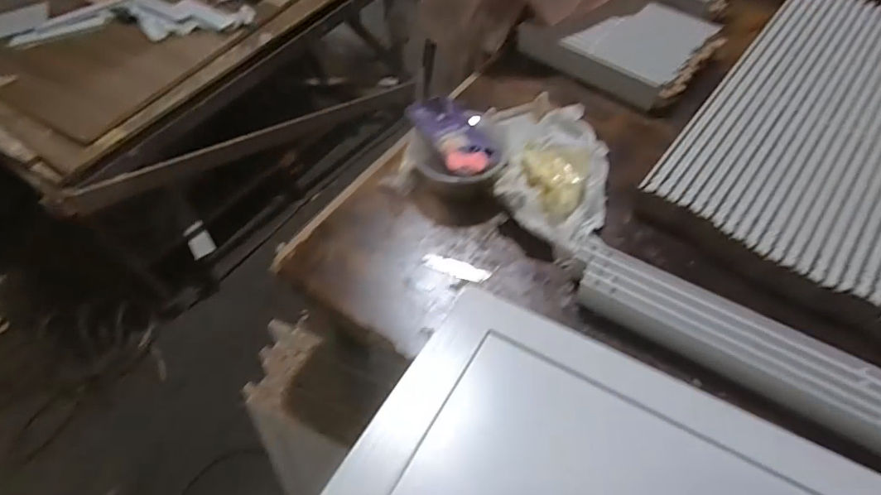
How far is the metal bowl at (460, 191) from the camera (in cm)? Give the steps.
Opposite edges: (479, 122), (478, 224)
Physical size ≈ 15.8 cm
Apparent size = √((479 - 478)² + (224 - 122)²) = 102 px
Focal length ≈ 470 px
Depth = focal length · physical size / apparent size = 470 · 15.8 / 102 = 72.8 cm
